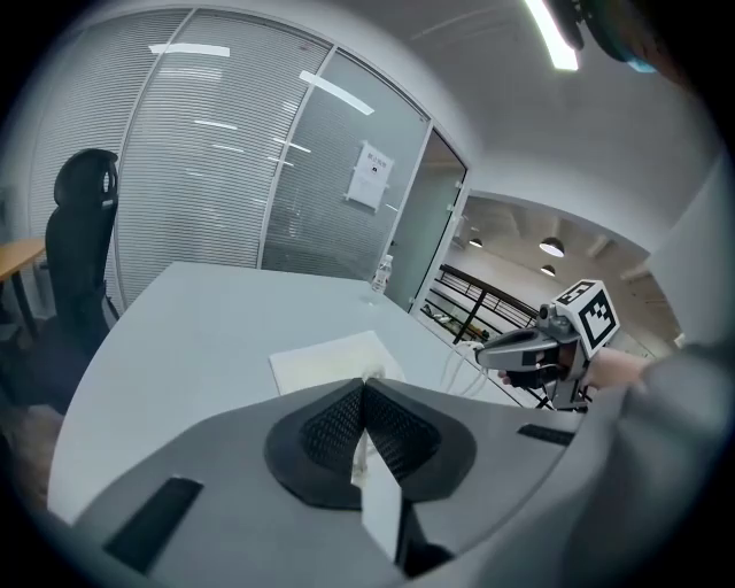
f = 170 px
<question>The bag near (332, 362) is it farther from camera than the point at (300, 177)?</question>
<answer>nope</answer>
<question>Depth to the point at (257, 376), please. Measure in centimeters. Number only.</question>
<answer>27.5</answer>
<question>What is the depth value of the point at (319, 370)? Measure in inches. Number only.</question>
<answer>13.4</answer>
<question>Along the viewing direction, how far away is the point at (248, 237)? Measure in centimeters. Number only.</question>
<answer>103.5</answer>
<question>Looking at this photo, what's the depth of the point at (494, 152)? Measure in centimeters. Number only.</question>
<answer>166.2</answer>
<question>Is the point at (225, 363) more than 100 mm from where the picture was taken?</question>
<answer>yep</answer>
